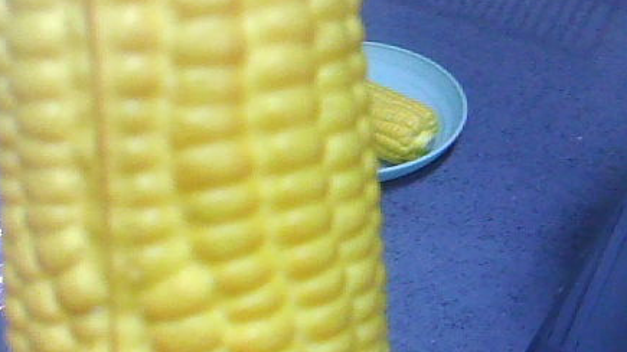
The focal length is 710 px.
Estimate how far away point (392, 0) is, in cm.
77.1
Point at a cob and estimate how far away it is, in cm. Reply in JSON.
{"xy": [175, 64], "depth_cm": 7.1}
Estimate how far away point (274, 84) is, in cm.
7.5
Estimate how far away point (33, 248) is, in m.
0.079
